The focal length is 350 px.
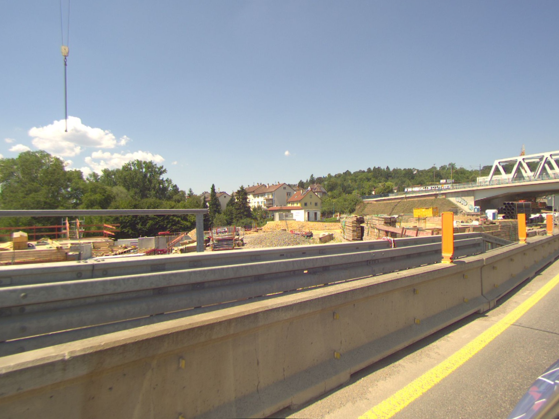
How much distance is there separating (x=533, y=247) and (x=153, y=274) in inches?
789

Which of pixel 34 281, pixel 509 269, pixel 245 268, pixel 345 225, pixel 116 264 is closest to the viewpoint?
pixel 509 269

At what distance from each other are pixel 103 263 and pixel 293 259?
12.4 meters

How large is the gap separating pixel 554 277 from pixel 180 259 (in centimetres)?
2043

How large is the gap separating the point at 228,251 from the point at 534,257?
756 inches

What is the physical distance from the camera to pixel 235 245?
27498mm

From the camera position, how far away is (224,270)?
2354cm

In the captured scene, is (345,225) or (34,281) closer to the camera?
(34,281)

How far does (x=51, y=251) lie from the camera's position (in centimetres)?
2121

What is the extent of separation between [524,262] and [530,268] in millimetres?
421

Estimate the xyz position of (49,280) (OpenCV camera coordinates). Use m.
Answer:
(-10.49, 3.11, 15.57)

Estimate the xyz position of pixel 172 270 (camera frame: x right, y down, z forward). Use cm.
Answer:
(-711, 385, 2277)

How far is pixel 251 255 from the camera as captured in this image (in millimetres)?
24947

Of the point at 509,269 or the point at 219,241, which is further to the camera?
the point at 219,241

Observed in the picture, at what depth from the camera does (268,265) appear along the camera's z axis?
79.8ft

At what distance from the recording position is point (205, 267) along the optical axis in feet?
77.3

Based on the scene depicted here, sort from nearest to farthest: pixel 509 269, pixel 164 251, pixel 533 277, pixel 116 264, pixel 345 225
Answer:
pixel 509 269 → pixel 533 277 → pixel 116 264 → pixel 345 225 → pixel 164 251

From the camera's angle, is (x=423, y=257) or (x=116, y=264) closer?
(x=423, y=257)

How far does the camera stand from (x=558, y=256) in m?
12.0

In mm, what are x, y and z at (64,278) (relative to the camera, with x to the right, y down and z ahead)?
(-9973, 3091, 15823)

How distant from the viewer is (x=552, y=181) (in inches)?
3089

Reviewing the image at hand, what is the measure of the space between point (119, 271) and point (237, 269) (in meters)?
8.16

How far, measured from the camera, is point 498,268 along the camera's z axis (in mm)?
6294
